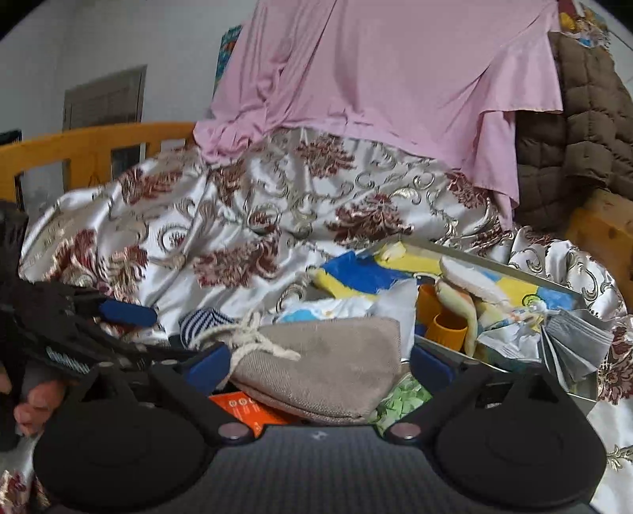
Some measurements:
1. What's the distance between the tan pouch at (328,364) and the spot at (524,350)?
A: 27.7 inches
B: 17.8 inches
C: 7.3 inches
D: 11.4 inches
C
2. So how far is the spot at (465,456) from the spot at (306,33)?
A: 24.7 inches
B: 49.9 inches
B
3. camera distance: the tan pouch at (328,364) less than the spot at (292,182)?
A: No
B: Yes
B
